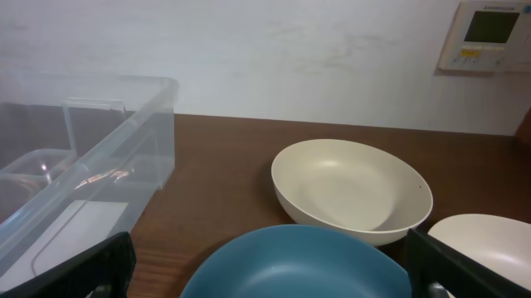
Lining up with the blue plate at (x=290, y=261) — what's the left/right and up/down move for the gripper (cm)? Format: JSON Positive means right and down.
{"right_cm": 2.7, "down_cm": 14.3}

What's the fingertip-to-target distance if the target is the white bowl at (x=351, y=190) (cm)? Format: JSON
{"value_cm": 33.5}

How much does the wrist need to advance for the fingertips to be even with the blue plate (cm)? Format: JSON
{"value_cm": 12.6}

